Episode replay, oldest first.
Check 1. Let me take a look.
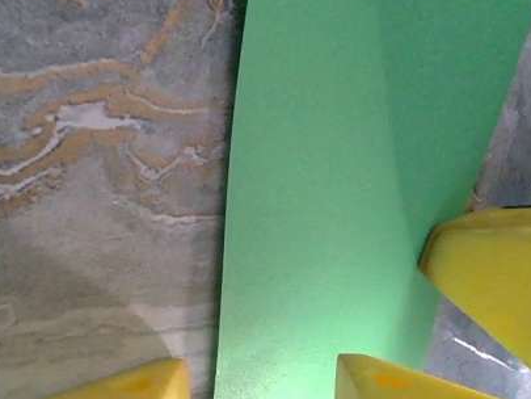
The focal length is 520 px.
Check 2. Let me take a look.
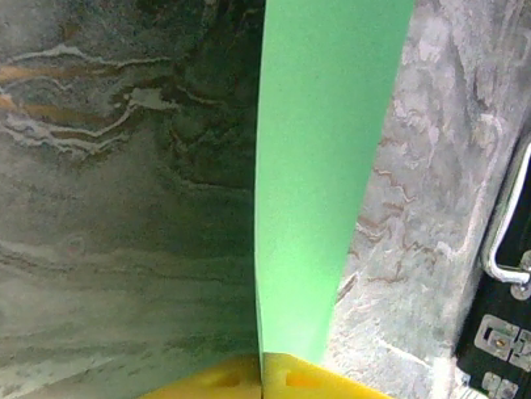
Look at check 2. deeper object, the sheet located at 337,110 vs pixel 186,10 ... sheet located at 337,110
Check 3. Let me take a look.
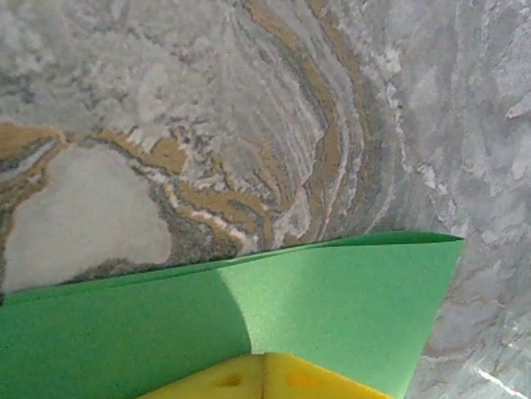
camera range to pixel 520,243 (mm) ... 172
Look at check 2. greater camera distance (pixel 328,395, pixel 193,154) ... pixel 193,154
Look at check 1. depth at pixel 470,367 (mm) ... 232
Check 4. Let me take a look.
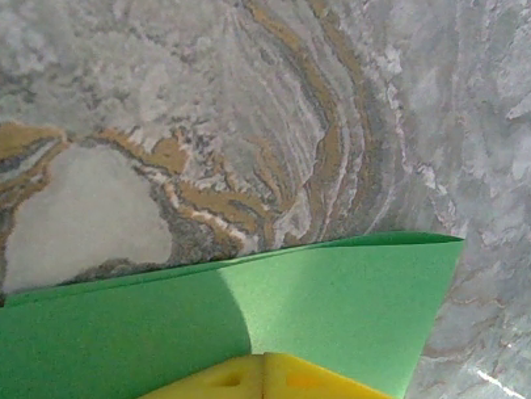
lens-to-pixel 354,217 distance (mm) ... 98
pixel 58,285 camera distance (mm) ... 60
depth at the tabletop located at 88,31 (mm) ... 52
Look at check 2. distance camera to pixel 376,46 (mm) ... 123
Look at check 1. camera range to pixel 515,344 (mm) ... 131
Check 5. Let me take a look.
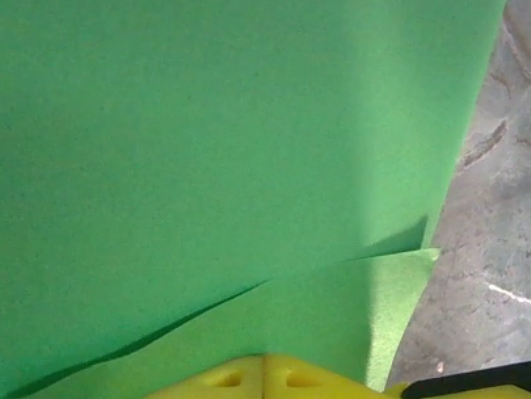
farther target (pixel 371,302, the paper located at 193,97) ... pixel 371,302
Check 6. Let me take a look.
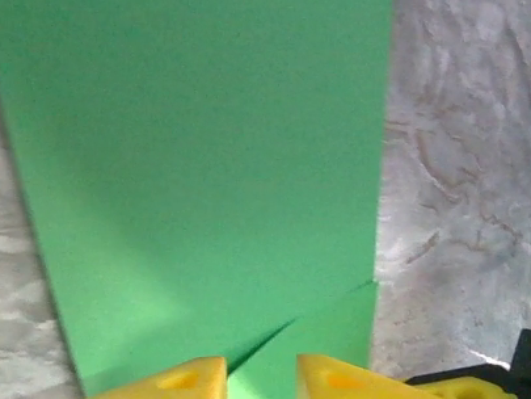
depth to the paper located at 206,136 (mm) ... 116
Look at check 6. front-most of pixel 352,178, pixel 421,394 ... pixel 421,394
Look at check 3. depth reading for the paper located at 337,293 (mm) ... 100
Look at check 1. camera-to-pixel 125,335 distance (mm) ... 80
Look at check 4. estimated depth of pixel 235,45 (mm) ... 65
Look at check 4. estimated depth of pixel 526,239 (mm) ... 175
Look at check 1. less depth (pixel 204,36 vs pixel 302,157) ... pixel 204,36
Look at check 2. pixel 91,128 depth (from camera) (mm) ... 79
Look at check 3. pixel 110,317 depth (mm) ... 66
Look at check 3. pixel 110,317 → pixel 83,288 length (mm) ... 6
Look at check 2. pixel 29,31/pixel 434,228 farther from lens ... pixel 434,228
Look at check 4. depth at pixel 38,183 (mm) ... 54
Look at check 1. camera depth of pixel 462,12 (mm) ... 116
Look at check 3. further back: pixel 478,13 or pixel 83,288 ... pixel 478,13
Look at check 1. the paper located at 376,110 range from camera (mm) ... 107
